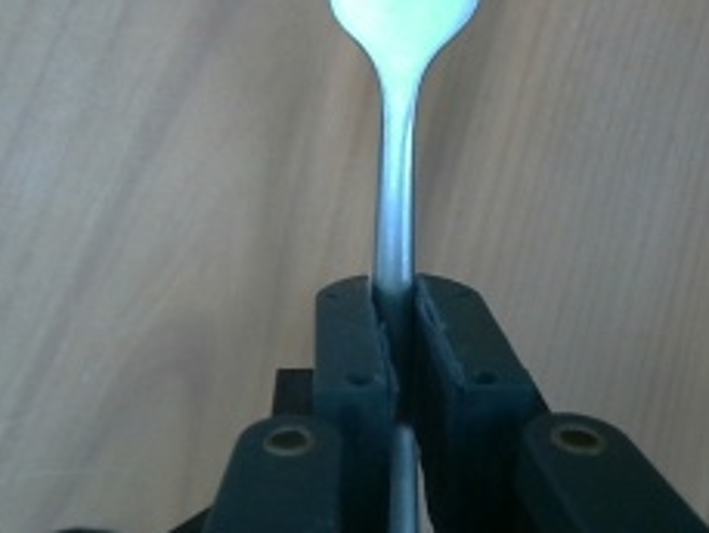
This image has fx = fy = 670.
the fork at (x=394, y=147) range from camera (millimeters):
90
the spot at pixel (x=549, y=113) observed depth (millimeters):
139
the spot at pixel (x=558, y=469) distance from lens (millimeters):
62
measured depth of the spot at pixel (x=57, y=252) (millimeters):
127
